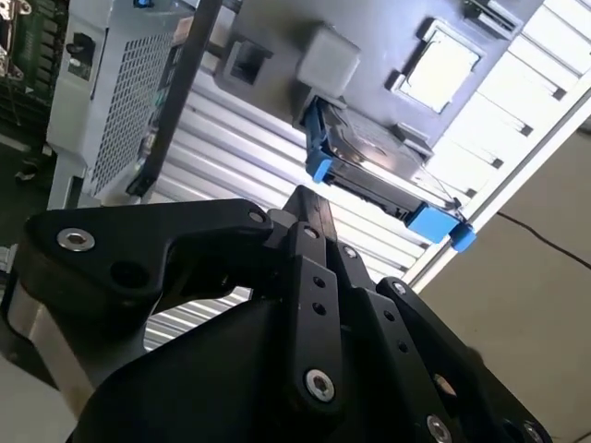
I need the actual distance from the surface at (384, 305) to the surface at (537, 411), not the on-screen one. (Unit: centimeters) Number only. 259.9
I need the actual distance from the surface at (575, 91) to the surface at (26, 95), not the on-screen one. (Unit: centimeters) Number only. 50.1
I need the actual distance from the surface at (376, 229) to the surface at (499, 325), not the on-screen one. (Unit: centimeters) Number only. 158.5
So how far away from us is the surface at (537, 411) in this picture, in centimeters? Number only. 204.8
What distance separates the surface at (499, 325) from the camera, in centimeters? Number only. 167.3
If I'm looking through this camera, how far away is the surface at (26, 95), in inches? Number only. 12.6
